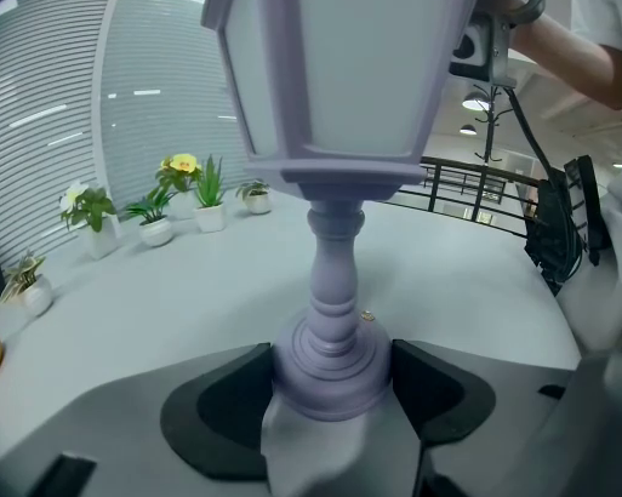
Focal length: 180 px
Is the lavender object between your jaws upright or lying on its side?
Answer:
It is upright.
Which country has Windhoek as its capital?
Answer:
Namibia
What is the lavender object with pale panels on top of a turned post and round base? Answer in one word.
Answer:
Lantern
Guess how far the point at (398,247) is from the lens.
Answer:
0.245 m.
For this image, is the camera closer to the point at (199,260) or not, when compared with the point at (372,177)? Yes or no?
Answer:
No.
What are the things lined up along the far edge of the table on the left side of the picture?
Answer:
They are small potted plants in white pots.
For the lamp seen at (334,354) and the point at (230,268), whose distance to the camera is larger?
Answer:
The point at (230,268).
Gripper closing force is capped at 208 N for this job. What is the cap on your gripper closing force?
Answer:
My gripper closing force is capped at 208 N.
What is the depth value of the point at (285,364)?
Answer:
0.081 m.
